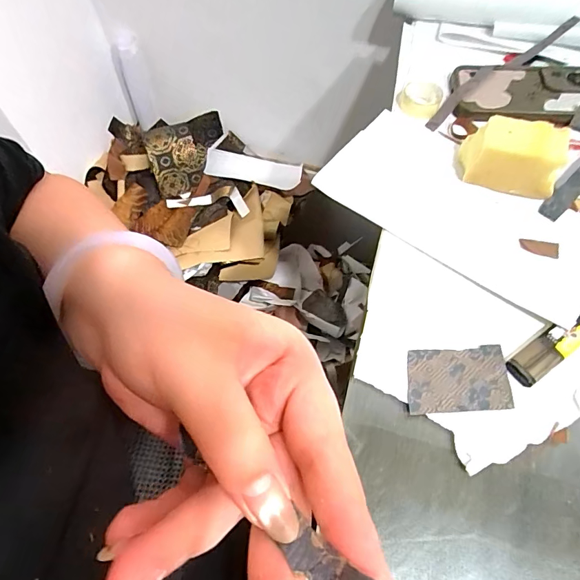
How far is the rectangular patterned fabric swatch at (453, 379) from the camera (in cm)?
29.2
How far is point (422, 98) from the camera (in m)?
0.410
